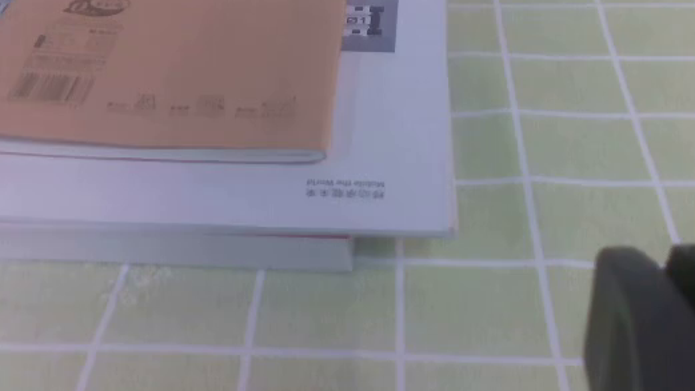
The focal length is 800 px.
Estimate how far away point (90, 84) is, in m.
0.297
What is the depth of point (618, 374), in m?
0.103
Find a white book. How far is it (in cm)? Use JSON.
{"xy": [383, 182], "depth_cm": 26.8}
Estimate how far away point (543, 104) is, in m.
0.326
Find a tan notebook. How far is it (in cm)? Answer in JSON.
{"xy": [172, 31], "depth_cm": 32.0}
